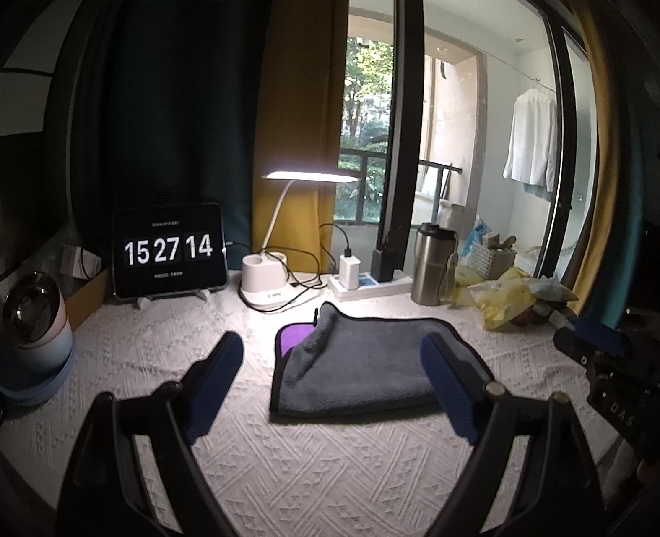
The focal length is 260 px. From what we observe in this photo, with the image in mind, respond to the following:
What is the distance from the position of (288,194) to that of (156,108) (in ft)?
1.15

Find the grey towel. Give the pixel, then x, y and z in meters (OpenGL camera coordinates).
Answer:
(373, 366), at (0.060, -0.133, -0.330)

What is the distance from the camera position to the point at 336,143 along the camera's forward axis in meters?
0.46

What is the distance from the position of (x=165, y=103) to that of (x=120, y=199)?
233 mm

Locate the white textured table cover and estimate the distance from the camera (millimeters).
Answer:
(331, 479), 183 millimeters

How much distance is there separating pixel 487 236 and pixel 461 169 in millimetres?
1990

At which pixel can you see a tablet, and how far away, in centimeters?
(170, 250), 43.7 centimeters

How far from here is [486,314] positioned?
0.42m

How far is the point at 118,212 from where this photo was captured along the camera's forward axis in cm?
38.2

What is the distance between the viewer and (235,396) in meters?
0.27

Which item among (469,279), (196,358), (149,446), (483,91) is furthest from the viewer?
(483,91)

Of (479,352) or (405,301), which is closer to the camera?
(479,352)

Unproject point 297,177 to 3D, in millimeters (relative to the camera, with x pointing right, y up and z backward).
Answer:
(-45, 125, -338)

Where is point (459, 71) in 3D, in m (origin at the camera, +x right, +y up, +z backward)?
(1.309, 1.987, -1.772)

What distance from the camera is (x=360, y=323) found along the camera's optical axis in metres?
0.42

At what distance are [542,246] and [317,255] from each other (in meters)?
1.07

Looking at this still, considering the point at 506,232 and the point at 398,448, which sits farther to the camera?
the point at 506,232

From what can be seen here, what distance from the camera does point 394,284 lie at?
0.55 metres

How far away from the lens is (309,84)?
37.8cm

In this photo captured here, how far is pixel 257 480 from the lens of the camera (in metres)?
0.17
